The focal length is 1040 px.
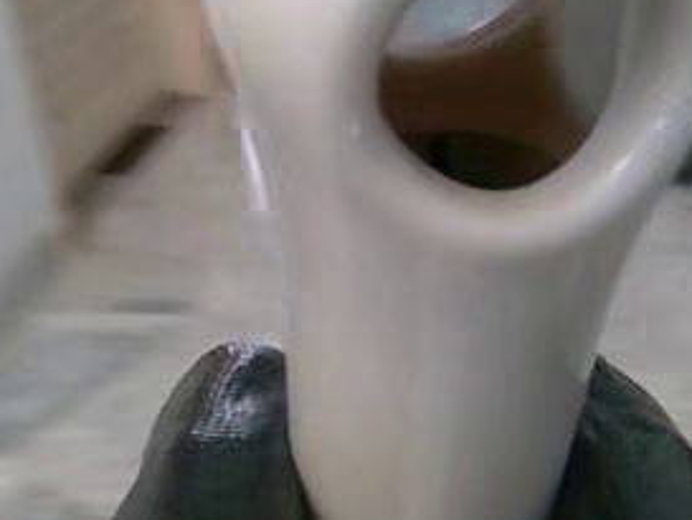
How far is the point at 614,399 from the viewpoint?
3.15 inches

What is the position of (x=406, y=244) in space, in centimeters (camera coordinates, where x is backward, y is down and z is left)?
(-5.9, -0.1, -0.3)

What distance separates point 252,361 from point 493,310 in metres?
0.027

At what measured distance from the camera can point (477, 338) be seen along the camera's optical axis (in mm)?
62

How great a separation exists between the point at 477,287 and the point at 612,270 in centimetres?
1.0

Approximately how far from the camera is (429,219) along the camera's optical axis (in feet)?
0.193

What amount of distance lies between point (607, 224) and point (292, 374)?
0.024m

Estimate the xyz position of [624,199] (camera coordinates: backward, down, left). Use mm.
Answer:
(-62, -4, -16)

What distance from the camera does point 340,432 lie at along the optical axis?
0.069 m

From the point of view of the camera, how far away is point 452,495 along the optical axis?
0.229ft

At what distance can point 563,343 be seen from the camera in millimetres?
65

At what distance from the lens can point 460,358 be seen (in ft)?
0.207

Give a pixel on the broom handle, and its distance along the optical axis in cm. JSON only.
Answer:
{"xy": [462, 229], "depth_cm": 5.9}

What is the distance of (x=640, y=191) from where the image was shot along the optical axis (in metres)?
0.062
